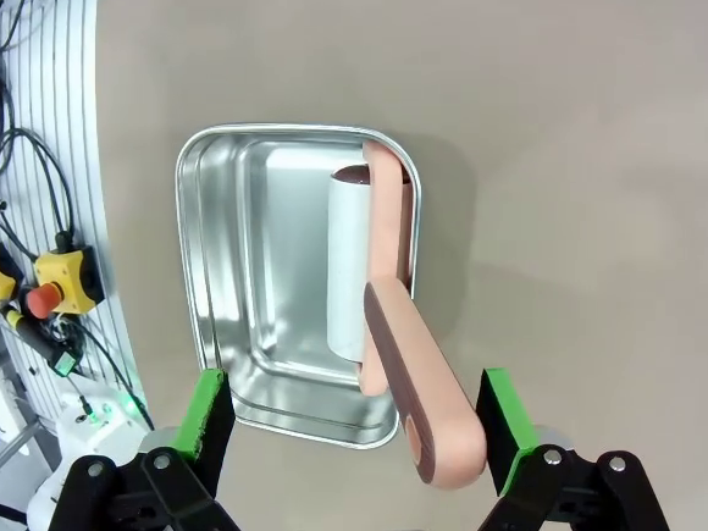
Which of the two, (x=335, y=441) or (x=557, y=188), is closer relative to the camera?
(x=557, y=188)

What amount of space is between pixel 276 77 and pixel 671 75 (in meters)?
0.231

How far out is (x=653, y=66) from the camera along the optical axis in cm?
18.7

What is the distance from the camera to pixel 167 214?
29.6 cm

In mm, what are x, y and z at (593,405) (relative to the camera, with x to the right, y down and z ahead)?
(168, 99, 268)

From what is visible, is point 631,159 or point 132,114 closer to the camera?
point 631,159

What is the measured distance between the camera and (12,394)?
0.716m

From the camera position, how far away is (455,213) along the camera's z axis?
247mm

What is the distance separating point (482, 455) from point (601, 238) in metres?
0.176

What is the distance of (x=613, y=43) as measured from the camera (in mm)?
190

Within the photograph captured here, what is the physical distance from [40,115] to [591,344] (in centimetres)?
67.1

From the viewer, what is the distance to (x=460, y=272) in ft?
0.851

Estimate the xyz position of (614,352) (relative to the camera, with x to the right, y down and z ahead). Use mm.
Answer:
(170, 57, 251)

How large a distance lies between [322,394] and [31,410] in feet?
2.829

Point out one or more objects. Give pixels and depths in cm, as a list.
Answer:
- pan [223, 248]: 27.1 cm

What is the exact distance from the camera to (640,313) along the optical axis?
0.238 metres

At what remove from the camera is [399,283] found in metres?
0.196

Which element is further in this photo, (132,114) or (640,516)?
(132,114)
